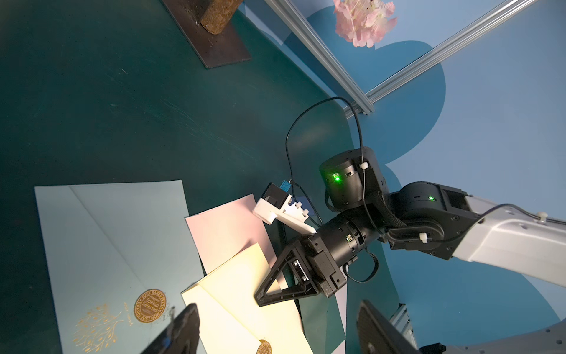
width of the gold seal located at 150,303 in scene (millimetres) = 25
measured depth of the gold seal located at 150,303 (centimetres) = 17.8
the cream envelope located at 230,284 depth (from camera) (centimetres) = 23.9
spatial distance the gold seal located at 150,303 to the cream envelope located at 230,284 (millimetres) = 84
